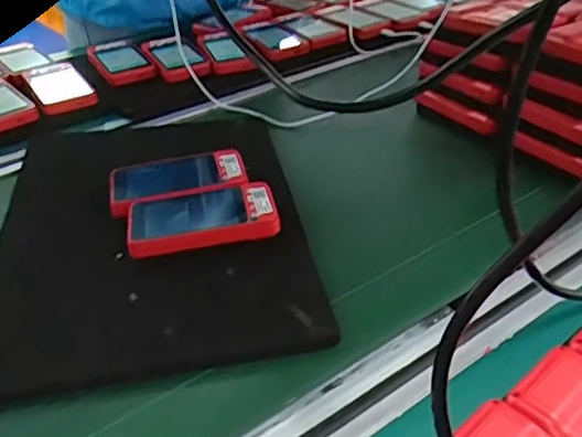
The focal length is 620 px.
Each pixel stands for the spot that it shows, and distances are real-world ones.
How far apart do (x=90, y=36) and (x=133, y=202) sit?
2.090 feet

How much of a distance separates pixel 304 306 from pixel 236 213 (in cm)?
11.2

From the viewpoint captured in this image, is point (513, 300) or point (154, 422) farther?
point (513, 300)

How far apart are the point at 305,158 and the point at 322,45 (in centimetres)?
25.7

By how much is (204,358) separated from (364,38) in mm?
641

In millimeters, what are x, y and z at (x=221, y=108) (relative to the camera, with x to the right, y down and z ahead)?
(-84, -132, 745)

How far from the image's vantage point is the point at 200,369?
40.2cm

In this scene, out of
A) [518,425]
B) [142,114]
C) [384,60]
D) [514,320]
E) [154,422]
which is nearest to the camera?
[518,425]

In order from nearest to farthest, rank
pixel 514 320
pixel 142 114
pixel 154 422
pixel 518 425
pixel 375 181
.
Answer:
1. pixel 518 425
2. pixel 154 422
3. pixel 514 320
4. pixel 375 181
5. pixel 142 114

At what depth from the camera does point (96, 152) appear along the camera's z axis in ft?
2.079

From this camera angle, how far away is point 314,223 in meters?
0.650

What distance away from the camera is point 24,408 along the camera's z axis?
388mm

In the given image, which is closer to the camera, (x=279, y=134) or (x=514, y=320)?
(x=514, y=320)

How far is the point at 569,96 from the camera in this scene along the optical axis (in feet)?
1.909

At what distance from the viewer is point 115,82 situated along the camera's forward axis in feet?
2.611

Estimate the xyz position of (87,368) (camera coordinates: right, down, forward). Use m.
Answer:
(-0.134, 0.098, 0.406)

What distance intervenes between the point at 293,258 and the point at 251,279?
0.037 m

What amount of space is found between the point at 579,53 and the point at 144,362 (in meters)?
0.470

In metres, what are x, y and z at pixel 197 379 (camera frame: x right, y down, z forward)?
(-0.060, 0.103, 0.396)

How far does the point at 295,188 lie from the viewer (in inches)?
26.75

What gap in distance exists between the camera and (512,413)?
331mm

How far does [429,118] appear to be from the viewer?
71.1 cm

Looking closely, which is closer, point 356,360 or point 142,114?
point 356,360
